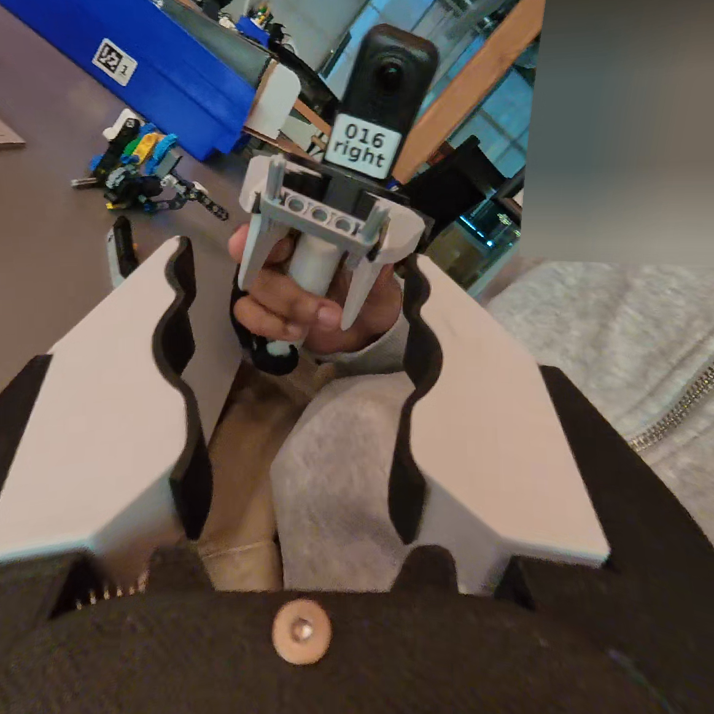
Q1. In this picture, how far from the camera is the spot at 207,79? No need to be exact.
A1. Roughly 19 in.

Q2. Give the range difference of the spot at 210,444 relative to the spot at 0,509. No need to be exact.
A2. 7 in behind.

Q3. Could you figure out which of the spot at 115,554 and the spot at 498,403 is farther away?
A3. I'd go with the spot at 498,403.

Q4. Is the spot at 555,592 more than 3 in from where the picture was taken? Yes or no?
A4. no

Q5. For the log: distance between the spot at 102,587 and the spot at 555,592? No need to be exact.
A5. ~2 in

